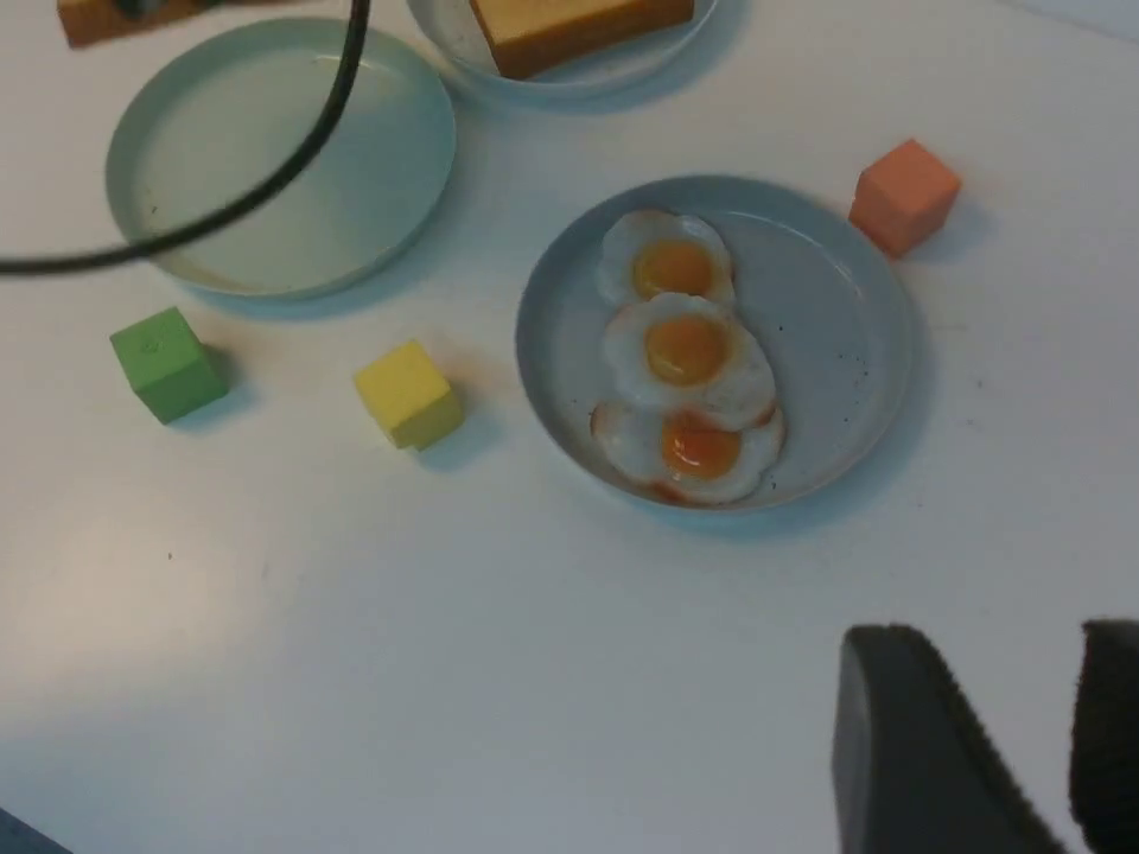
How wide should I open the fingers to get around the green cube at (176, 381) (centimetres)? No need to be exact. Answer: It's about 4 centimetres across.
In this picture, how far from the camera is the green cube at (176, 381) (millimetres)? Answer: 510 millimetres from the camera.
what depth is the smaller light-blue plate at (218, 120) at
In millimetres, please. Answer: It's roughly 609 millimetres from the lens.
